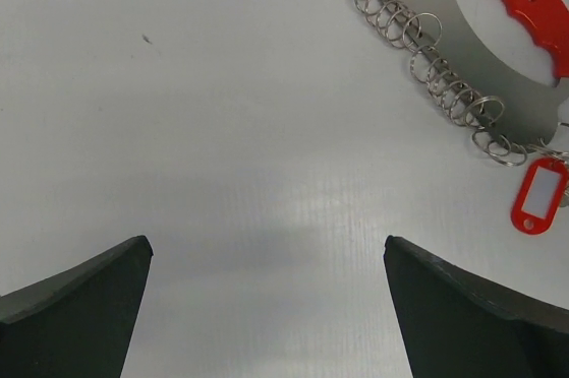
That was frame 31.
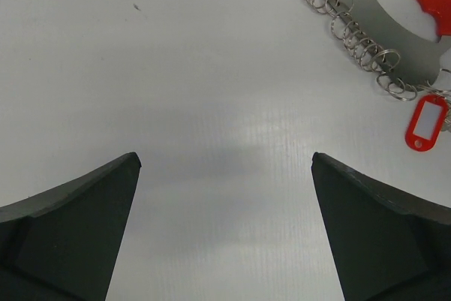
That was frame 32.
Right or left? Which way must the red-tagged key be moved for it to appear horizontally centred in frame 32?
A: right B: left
B
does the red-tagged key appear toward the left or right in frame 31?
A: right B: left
A
